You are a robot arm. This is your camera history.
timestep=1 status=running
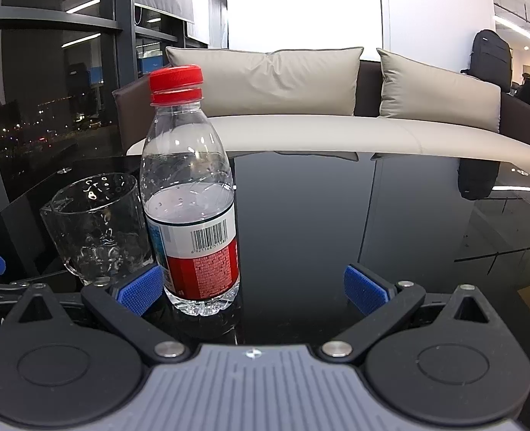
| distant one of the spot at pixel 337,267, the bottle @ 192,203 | spot at pixel 337,267 |
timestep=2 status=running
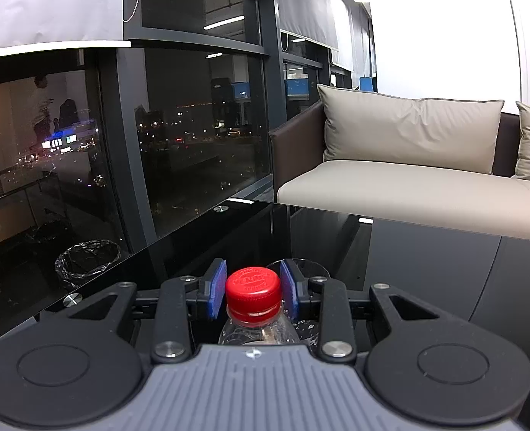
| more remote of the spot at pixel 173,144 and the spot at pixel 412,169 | spot at pixel 173,144 |
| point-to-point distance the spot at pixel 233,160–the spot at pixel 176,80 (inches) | 33.5 |
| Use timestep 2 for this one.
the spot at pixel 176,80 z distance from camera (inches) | 62.4 |
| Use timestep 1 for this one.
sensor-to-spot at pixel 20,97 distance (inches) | 41.2 |
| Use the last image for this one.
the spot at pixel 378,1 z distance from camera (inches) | 50.5 |
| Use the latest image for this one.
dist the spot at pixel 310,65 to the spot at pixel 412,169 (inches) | 100.0 |
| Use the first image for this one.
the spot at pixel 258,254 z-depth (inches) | 12.2 |
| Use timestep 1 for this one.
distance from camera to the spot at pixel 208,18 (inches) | 162.9 |
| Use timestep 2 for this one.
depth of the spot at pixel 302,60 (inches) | 113.8 |
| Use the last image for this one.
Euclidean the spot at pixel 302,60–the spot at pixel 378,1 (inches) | 66.7 |
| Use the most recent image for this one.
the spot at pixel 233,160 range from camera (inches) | 89.6 |
